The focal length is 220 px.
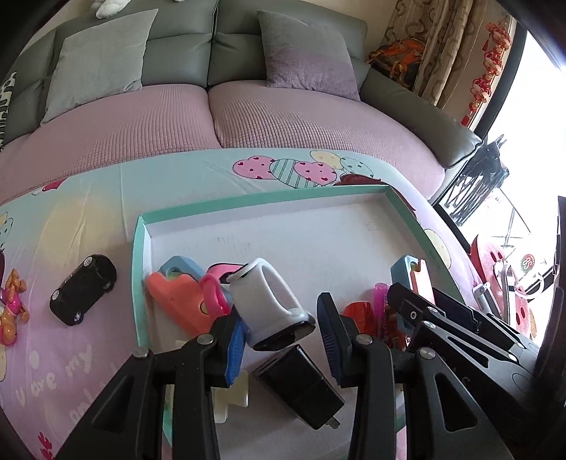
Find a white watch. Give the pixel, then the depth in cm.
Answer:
[263, 295], 9.5 cm

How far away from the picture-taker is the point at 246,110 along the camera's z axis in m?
0.417

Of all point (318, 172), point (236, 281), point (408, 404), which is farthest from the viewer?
point (318, 172)

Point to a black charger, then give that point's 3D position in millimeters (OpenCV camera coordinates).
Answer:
(301, 383), at (11, 77, 102)

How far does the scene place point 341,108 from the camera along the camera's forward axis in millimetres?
555

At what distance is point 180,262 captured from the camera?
0.151 m

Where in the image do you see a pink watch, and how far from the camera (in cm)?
(215, 283), 13.0 cm

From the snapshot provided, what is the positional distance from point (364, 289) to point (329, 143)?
32.4 cm

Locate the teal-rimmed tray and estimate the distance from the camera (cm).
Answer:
(140, 255), 14.4 cm

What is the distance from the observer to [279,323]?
0.091m

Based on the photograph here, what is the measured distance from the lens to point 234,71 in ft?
1.985

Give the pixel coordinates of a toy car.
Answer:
[82, 289]

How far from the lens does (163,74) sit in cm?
49.8

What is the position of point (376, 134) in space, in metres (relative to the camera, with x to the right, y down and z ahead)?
(0.255, -0.295, 0.495)

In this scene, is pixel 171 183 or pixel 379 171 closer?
pixel 171 183

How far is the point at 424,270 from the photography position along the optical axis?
160 mm

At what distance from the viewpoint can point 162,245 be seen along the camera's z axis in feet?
0.570

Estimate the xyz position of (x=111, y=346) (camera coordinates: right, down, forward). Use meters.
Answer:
(-0.133, 0.080, 0.116)

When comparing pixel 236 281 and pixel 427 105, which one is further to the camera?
pixel 427 105

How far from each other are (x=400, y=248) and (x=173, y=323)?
24.8 cm

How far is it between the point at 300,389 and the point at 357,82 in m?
1.168

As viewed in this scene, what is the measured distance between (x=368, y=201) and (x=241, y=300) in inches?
8.85
